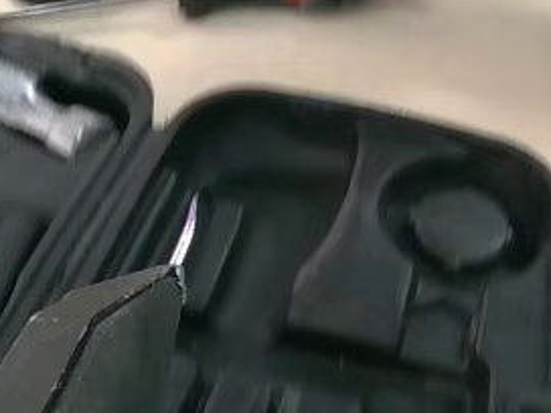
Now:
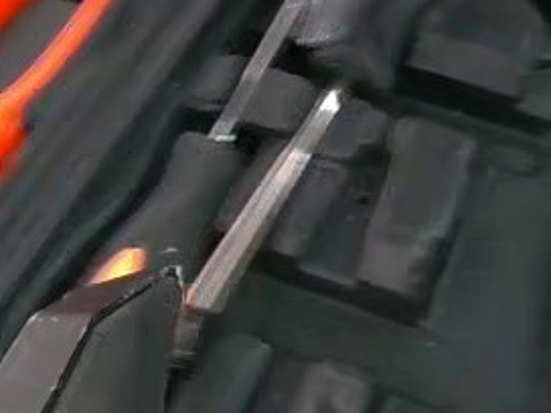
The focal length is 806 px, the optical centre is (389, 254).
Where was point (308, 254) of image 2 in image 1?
out of view
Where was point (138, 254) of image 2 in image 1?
out of view
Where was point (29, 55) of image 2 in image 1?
out of view
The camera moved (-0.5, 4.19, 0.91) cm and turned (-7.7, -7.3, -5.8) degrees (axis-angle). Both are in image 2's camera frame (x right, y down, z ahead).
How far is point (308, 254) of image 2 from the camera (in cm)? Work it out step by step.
Same point in image 1: out of view, so can't triangulate
Estimated depth ≈ 20.1 cm
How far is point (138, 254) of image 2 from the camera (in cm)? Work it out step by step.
Same point in image 1: out of view, so can't triangulate
Estimated depth ≈ 18.8 cm
